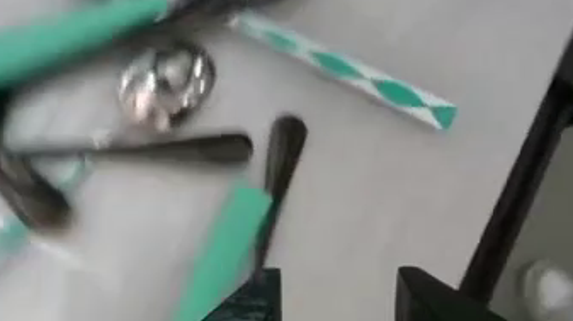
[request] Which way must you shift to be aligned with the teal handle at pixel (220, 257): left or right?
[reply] Left.
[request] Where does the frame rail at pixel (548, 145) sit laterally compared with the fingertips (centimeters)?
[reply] Right 13.9 centimeters.
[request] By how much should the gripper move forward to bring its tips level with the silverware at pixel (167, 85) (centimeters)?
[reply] ~16.2 centimeters.
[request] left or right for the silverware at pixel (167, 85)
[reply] Left.
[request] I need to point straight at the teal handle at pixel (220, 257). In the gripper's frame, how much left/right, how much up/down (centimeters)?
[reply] Left 3.8 centimeters and down 5.4 centimeters.
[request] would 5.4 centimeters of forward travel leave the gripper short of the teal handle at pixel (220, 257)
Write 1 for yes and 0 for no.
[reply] 1
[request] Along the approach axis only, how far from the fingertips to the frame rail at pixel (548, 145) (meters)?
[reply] ~0.204 meters.
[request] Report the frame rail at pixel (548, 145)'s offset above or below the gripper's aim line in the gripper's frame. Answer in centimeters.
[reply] Down 2.0 centimeters.
